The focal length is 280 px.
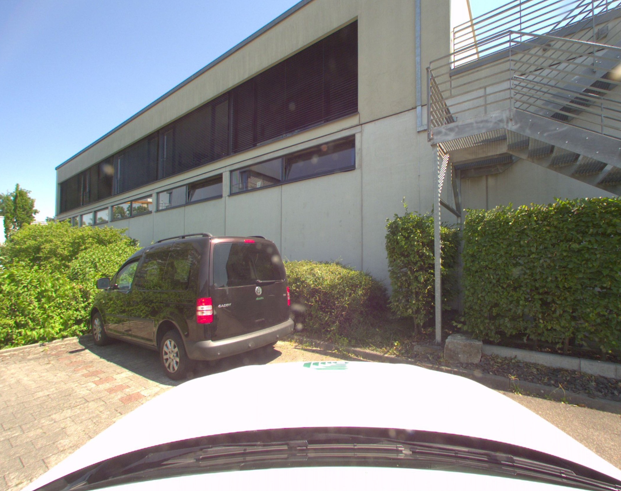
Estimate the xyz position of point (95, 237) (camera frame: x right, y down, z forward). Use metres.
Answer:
(-8.84, -0.32, 12.09)

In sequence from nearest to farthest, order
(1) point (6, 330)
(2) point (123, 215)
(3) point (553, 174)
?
(3) point (553, 174) < (1) point (6, 330) < (2) point (123, 215)

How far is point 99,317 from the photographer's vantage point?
5252 mm

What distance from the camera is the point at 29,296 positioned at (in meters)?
5.62

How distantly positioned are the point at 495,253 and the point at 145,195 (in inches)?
627

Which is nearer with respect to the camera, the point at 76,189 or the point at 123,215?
the point at 123,215

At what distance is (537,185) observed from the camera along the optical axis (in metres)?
5.29

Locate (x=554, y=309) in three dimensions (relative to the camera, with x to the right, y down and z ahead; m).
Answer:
(2.97, 0.78, 3.32)

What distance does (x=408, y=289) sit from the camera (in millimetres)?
4451

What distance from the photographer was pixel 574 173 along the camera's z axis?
13.0 ft

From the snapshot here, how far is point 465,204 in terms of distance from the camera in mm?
6018

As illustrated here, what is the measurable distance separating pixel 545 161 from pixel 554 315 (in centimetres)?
224

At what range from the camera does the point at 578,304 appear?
3.15 metres

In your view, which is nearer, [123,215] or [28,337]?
[28,337]

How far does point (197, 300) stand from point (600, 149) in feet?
16.5

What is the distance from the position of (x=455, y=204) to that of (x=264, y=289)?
431 centimetres

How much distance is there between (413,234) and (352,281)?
1.46m

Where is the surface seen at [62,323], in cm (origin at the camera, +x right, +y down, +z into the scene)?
(-481, 150, 568)

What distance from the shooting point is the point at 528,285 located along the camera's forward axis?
136 inches

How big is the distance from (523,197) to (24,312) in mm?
9737

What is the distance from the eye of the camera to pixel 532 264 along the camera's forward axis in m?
3.40

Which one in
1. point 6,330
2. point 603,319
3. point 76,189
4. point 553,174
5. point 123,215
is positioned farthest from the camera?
point 76,189
